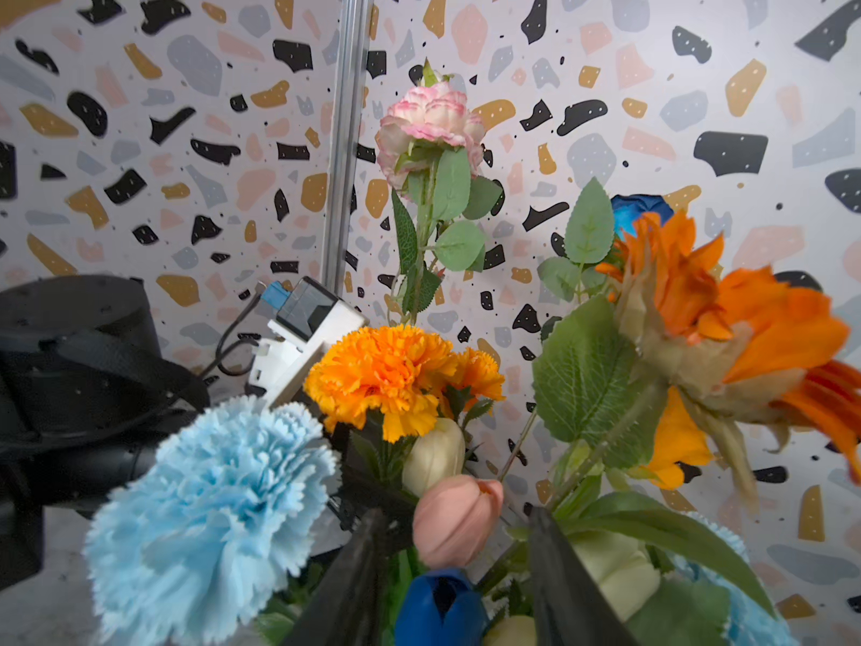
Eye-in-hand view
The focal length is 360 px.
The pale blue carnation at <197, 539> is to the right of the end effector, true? No
